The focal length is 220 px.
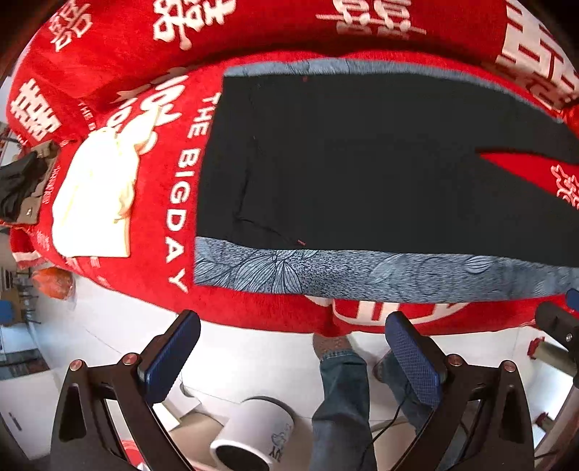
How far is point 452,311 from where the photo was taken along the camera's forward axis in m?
0.224

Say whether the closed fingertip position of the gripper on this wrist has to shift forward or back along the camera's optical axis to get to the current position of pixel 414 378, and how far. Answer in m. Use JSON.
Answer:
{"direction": "back", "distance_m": 0.059}

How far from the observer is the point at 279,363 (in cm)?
71.3

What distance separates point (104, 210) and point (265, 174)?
1.099 ft

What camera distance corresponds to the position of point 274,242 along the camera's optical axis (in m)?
0.247

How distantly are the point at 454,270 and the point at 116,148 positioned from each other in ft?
2.028

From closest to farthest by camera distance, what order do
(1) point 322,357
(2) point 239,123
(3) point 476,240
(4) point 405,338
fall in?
(4) point 405,338 → (3) point 476,240 → (2) point 239,123 → (1) point 322,357

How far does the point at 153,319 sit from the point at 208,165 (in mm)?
933

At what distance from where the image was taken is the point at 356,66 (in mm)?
266

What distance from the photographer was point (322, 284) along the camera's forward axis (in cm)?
23.7

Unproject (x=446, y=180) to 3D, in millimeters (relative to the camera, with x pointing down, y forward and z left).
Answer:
(-75, 206, -179)

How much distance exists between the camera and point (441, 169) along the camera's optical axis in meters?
0.209

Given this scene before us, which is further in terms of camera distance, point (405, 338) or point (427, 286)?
point (427, 286)

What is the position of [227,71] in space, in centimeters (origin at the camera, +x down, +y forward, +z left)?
(-29.0, 27.9, 10.5)

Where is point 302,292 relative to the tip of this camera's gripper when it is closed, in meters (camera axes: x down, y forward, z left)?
(0.016, 0.110, -0.013)

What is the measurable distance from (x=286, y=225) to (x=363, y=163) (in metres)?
0.113

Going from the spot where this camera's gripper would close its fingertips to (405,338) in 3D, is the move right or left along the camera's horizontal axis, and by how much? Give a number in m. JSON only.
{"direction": "right", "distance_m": 0.052}

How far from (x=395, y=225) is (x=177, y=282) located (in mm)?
293

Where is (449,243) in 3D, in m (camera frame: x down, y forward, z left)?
(-0.003, 0.203, -0.175)

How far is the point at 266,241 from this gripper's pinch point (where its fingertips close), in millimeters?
127

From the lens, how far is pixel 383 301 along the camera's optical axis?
0.746 ft

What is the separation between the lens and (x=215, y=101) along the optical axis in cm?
30.9

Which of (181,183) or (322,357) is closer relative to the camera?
(181,183)

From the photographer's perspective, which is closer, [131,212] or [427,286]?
[427,286]

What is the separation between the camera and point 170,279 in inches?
11.55

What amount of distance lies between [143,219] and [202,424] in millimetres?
941

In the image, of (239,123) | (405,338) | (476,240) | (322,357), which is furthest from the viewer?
(322,357)
